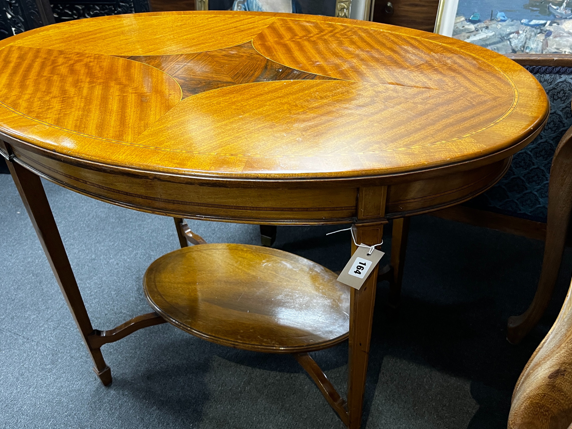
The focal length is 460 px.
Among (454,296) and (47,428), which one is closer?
(47,428)

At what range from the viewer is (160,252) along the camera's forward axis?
5.38ft

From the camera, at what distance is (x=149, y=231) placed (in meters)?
1.75

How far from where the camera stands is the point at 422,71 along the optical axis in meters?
0.91

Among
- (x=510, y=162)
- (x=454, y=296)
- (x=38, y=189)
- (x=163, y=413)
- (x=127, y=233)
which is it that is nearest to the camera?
(x=510, y=162)

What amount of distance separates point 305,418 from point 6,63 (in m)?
1.04

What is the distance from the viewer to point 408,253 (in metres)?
1.61

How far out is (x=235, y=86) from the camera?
865 mm

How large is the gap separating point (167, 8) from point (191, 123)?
1.61 meters

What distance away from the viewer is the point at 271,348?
102 cm

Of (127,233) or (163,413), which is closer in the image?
(163,413)

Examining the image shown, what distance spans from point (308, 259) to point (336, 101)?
2.54 ft

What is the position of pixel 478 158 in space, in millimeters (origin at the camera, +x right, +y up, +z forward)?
(262, 76, 637)

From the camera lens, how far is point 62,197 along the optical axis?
6.35 feet

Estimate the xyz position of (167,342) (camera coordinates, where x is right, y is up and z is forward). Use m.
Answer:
(-0.34, -0.36, 1.29)

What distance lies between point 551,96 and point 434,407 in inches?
35.1

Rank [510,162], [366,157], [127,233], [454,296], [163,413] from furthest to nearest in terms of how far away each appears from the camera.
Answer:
[127,233] > [454,296] > [163,413] > [510,162] > [366,157]

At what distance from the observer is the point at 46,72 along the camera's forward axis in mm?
916

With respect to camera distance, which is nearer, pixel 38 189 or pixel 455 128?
pixel 455 128

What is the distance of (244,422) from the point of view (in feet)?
3.56

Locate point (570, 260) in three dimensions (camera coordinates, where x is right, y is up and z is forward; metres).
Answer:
(0.96, -0.16, 1.59)

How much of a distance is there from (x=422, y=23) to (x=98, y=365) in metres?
1.55

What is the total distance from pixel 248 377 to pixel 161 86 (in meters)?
0.75
